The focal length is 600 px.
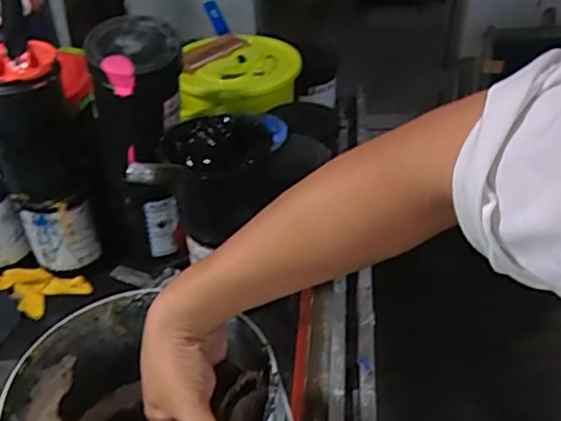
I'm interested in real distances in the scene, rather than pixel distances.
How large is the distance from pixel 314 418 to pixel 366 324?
141 millimetres

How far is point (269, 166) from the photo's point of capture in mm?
762

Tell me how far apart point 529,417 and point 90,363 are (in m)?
1.45

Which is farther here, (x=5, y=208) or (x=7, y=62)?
(x=5, y=208)

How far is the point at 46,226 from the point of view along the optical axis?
0.80 m

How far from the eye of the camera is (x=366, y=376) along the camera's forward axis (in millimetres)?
699

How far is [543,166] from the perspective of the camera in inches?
11.21

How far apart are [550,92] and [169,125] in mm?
516

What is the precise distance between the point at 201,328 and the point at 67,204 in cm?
39.7

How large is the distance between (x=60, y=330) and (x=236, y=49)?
0.59 meters

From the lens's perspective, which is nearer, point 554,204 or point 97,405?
point 554,204

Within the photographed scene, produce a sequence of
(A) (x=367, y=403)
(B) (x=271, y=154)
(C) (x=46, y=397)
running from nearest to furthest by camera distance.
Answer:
(C) (x=46, y=397) → (A) (x=367, y=403) → (B) (x=271, y=154)

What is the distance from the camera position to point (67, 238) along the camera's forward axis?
814 millimetres

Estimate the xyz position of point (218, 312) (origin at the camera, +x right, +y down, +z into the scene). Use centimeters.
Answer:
(-4.8, 7.8, 46.2)

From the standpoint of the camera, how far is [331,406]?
0.68m

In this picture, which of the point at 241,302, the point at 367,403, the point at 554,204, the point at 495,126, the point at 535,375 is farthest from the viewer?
the point at 535,375

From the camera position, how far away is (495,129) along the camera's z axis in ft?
1.06

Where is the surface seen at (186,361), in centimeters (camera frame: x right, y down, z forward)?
(-7.2, 11.6, 46.1)

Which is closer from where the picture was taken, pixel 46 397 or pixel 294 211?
pixel 294 211

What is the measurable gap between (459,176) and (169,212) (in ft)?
1.78

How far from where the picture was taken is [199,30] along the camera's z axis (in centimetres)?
247.1

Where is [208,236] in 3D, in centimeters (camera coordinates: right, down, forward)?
(-8.6, 3.1, 72.0)

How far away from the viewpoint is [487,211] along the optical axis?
32.7 cm
